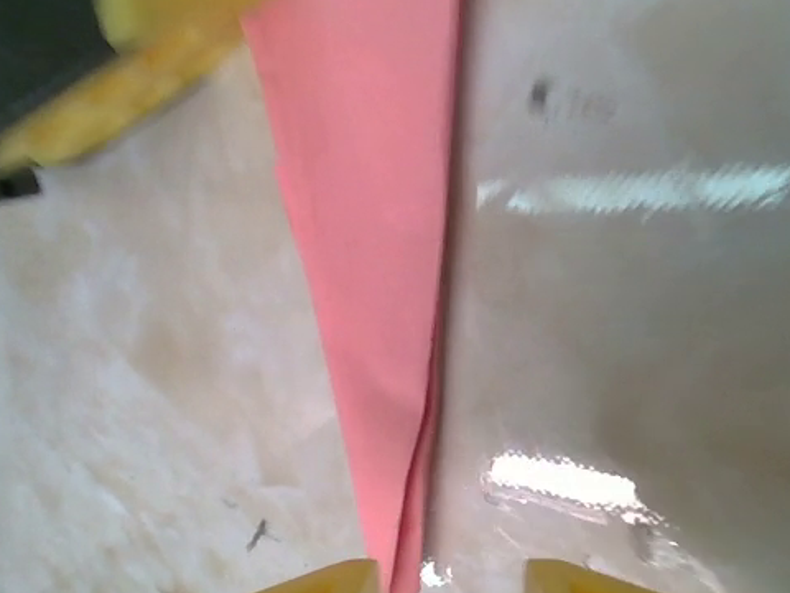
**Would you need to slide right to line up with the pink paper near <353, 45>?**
No.

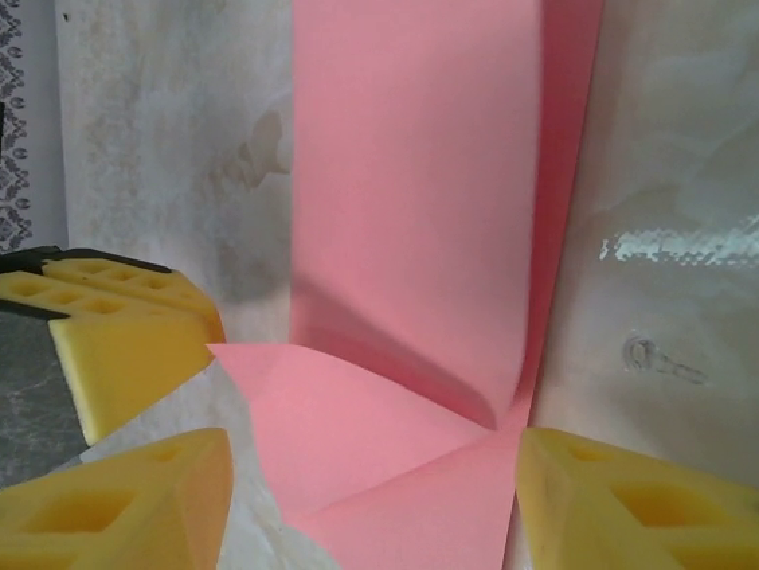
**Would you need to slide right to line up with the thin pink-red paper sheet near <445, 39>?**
Yes.

